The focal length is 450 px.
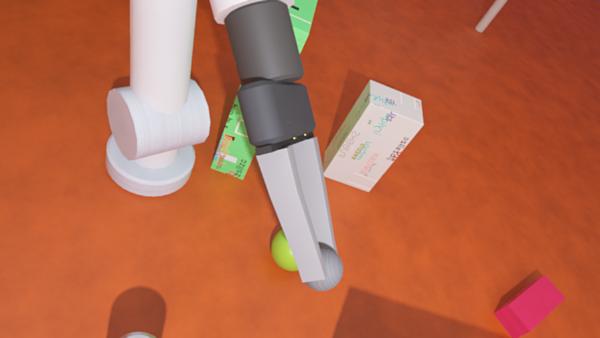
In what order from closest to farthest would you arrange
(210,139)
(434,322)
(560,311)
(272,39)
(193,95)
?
(272,39) < (193,95) < (434,322) < (210,139) < (560,311)

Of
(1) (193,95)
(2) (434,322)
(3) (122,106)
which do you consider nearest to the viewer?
(3) (122,106)

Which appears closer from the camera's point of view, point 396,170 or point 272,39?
point 272,39

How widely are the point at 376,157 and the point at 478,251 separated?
10.68 inches

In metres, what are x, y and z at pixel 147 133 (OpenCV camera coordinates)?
(-0.187, -0.043, 0.549)

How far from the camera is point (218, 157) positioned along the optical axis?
0.689 metres

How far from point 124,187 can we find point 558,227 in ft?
2.836

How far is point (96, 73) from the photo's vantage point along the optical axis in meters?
0.746

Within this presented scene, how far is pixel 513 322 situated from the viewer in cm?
71.3

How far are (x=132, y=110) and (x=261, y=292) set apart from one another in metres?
0.290

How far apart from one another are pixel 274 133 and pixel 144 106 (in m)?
0.271

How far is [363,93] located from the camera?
2.331 ft

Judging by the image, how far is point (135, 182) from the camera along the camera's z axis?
0.610 meters

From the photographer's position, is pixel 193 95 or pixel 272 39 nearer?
pixel 272 39

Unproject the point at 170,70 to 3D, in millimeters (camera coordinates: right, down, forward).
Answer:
(-152, -115, 524)

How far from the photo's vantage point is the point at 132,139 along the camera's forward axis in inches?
21.88

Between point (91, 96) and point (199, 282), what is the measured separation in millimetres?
355

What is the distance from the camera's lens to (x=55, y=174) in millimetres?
608

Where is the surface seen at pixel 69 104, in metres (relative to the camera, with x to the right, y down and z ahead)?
(-0.353, -0.099, 0.688)

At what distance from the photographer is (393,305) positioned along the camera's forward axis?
0.677 metres

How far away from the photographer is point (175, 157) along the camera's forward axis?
64.4 cm

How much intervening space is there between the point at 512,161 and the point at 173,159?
788 millimetres
